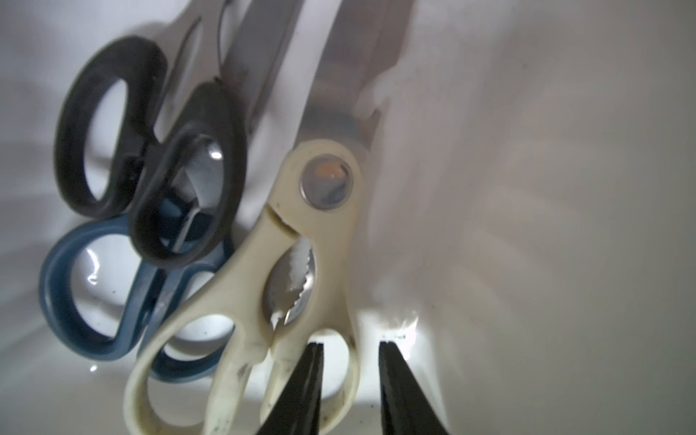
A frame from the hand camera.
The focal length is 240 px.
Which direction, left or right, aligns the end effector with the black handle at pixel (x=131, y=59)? Left
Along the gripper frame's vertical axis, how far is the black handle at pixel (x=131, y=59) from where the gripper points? 94 mm up
